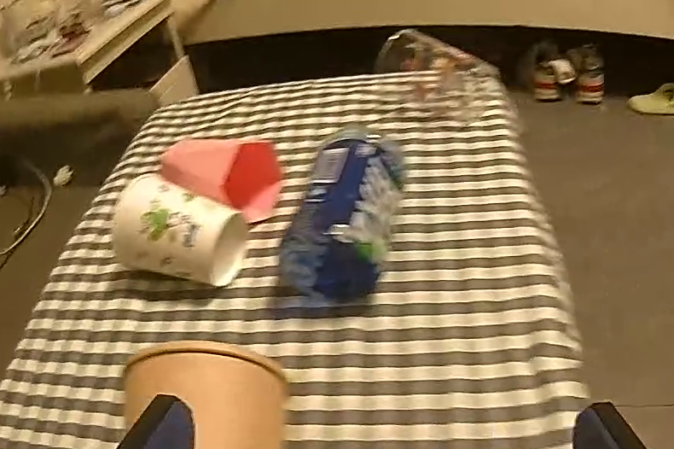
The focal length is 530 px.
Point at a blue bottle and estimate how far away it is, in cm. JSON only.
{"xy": [348, 220], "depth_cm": 30.4}
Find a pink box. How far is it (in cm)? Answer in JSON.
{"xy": [229, 177], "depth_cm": 36.4}
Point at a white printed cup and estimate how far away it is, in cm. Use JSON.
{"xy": [182, 229], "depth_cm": 32.8}
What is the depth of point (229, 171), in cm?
36.2
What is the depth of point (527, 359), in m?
0.297
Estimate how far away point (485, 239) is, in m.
0.368
